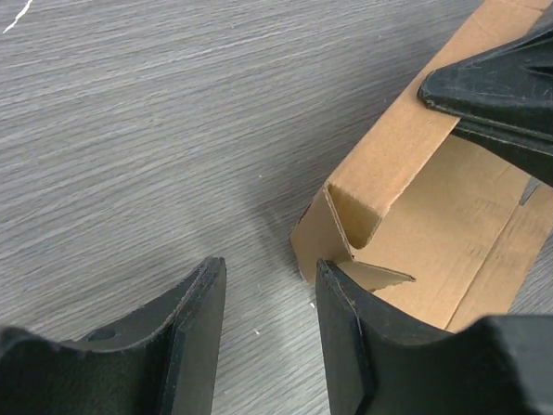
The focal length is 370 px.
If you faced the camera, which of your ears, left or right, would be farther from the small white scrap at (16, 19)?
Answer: Left
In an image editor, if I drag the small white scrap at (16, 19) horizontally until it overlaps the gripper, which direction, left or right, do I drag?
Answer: Right
